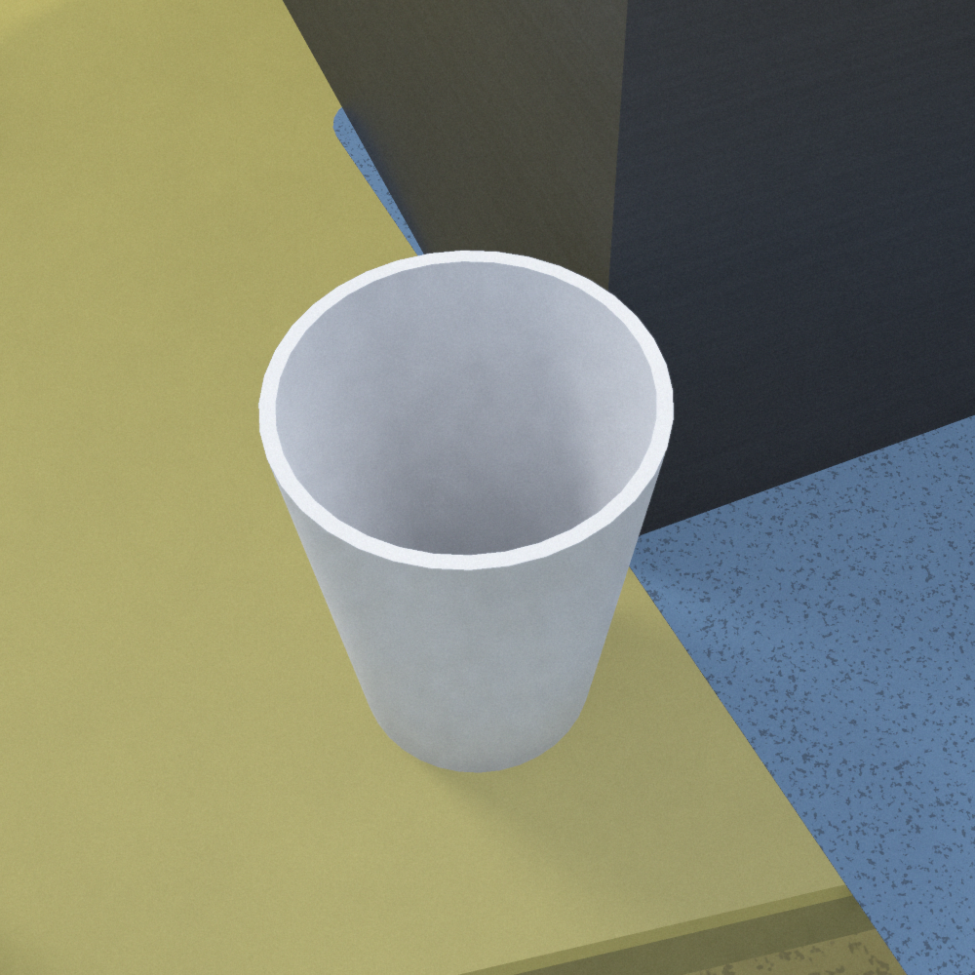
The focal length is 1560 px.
Q1. What depth would a depth sensor at the camera report for the cup seen at x=469, y=462?
A1. Approximately 13.8 inches.

Q2. How far is point x=400, y=285 from me, looking through this camera?
A2. Approximately 12.2 inches.

Q3. What's the range from the camera to point x=701, y=521?
A3. Approximately 15.4 inches.

Q4. How far are point x=701, y=521 and the cup seen at x=469, y=462 from each other?
A4. Approximately 2.9 inches.

Q5. Would you say point x=760, y=77 or point x=627, y=772 is farther from the camera?
A5. Point x=627, y=772.

